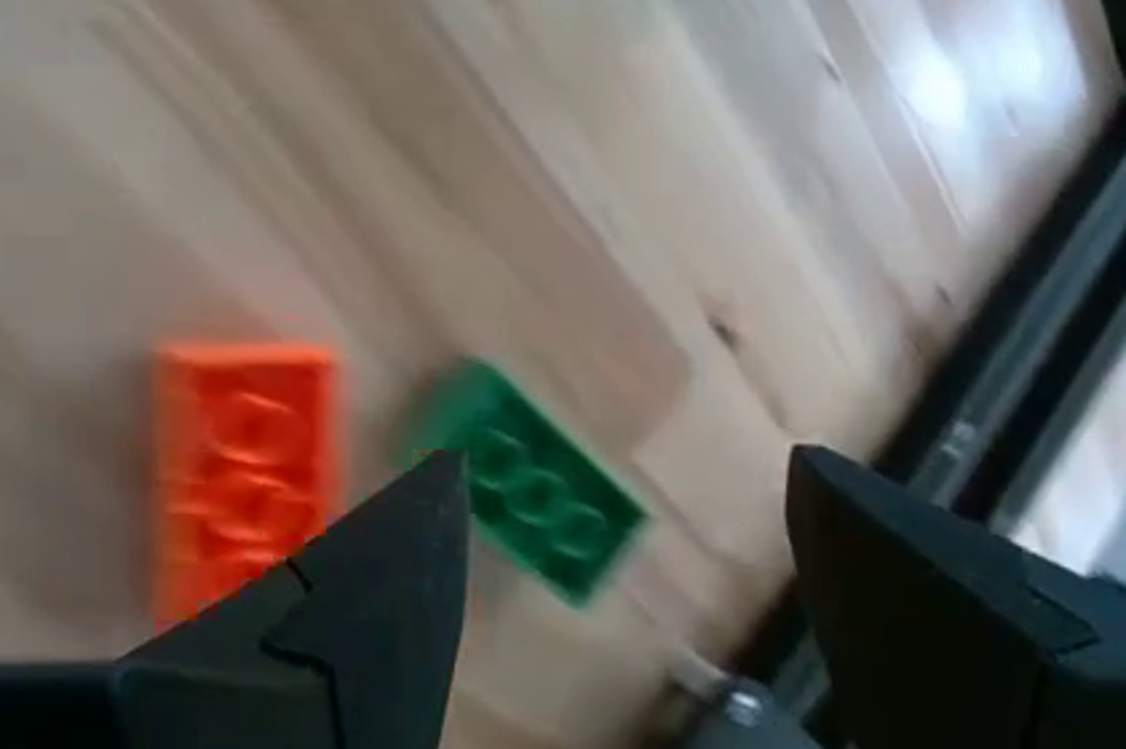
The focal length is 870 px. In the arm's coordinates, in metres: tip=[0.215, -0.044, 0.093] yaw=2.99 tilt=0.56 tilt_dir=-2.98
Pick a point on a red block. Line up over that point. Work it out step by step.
Red block: at (242, 472)
Where the gripper would land: (350, 332)
Error right in the picture ≈ -0.031 m
Error up in the picture ≈ -0.021 m
Picture right, in the arm's axes = (cos(yaw), sin(yaw)) = (cos(2.99), sin(2.99)) = (-0.989, 0.151)
Picture up, in the arm's axes = (-sin(yaw), cos(yaw)) = (-0.151, -0.989)
Move = error right * picture right + error up * picture up = -0.031 * (-0.989, 0.151) + (-0.021) * (-0.151, -0.989) = (0.034, 0.016) m
Target = tip + move = (0.215, -0.044) + (0.034, 0.016) = (0.249, -0.028) m
Distance to move = sqrt(0.034^2 + 0.016^2) = 0.038 m
Lined up to begin with (within 0.02 m)? 0.038 >= 0.02, so no
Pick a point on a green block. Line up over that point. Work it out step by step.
Green block: at (533, 485)
Where the gripper would land: (350, 332)
Error right in the picture ≈ 0.038 m
Error up in the picture ≈ -0.039 m
Picture right, in the arm's axes = (cos(yaw), sin(yaw)) = (cos(2.99), sin(2.99)) = (-0.989, 0.151)
Picture up, in the arm's axes = (-sin(yaw), cos(yaw)) = (-0.151, -0.989)
Move = error right * picture right + error up * picture up = 0.038 * (-0.989, 0.151) + (-0.039) * (-0.151, -0.989) = (-0.032, 0.044) m
Target = tip + move = (0.215, -0.044) + (-0.032, 0.044) = (0.183, 0.000) m
Distance to move = sqrt((-0.032)^2 + 0.044^2) = 0.054 m
Lined up to begin with (within 0.02 m)? 0.054 >= 0.02, so no
